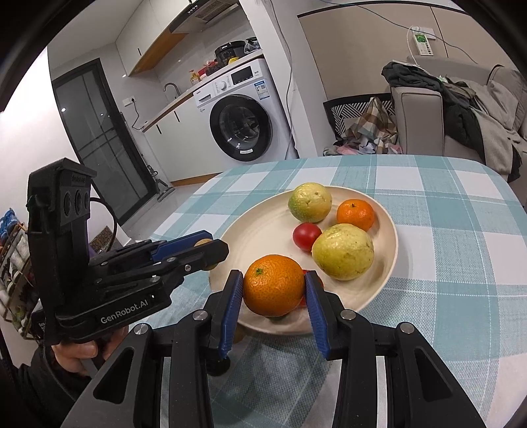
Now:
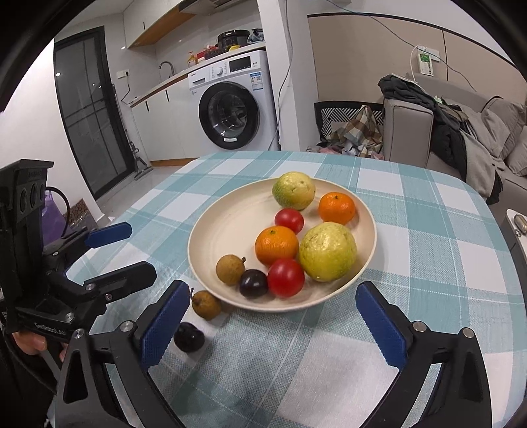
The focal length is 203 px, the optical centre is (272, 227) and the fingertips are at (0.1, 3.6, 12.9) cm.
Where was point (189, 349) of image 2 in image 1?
[215, 373]
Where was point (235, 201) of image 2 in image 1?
[253, 219]
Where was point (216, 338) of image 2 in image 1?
[240, 362]
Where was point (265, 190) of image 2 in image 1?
[281, 204]
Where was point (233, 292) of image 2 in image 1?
[255, 316]
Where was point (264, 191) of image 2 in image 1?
[280, 206]
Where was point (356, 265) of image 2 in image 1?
[379, 275]
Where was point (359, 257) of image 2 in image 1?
[382, 266]
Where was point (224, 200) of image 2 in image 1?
[243, 219]
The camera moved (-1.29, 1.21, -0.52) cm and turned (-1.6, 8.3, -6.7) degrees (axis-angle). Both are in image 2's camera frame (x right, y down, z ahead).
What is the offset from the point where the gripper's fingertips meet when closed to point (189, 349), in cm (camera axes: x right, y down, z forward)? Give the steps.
Same point in image 1: (215, 373)
Lens distortion: significant, but it mostly cancels in the depth
Without the rotation = (215, 373) rotated by (1.6, -8.3, 6.7) degrees = (166, 363)
Shift in x = 166 - 189 = -23 px
Pixels from centre = 166 - 272 = -106 px
Depth = (focal length × move right - pixels from centre × move ahead) / shift = (203 × (-1.29) - (-106) × (-0.52)) / (-23) = (-261.87 - 55.12) / (-23) = -316.99 / (-23) = 13.8 cm
Right of the camera ≈ -7.0 cm
Down from the camera ≈ 10.3 cm
Offset = (right, down, depth) - fingertips = (-7.0, 10.3, 13.8) - (0.1, 3.6, 12.9) = (-7.1, 6.7, 0.9) cm
If I closed now, would that point be between the fingertips? no
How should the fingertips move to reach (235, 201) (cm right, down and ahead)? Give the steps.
Same point in image 1: (253, 219)
Lens distortion: too large to triangulate
Depth ≈ 27.0 cm
Right of the camera ≈ -5.1 cm
Down from the camera ≈ -3.6 cm
Offset = (right, down, depth) - fingertips = (-5.1, -3.6, 27.0) - (0.1, 3.6, 12.9) = (-5.2, -7.2, 14.1) cm
If I closed now, would that point be between the fingertips? no
